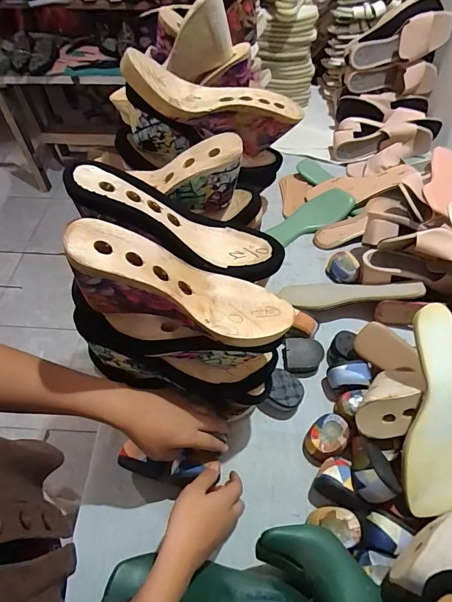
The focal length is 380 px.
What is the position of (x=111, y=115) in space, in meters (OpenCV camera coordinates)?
(-0.621, -1.011, 2.086)

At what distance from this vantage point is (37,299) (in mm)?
1601

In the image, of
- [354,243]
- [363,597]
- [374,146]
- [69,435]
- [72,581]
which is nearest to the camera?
[363,597]

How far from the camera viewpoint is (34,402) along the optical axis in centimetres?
39.7

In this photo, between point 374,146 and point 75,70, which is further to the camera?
point 75,70

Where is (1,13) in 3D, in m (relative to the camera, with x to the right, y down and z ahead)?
(-0.876, -1.122, 1.495)

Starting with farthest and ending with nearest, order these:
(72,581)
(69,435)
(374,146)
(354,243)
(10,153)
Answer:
(10,153)
(69,435)
(374,146)
(354,243)
(72,581)

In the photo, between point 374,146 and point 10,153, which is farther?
point 10,153

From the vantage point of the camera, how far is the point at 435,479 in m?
0.451

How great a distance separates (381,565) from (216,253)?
40.0cm

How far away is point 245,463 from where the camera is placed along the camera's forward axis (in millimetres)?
535

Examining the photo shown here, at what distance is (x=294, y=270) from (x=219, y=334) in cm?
38.9

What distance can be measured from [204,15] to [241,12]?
0.276 m

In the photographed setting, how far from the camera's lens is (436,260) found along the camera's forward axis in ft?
2.143

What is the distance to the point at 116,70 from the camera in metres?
1.477

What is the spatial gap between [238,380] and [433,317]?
24.9cm

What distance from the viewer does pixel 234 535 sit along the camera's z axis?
18.84 inches

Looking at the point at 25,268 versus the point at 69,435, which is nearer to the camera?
the point at 69,435

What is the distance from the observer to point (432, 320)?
0.463m

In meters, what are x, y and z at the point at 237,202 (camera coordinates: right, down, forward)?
(0.017, -0.137, 0.530)

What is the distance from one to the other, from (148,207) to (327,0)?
104.5 cm

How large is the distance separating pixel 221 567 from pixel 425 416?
294 millimetres

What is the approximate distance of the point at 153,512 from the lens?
492mm
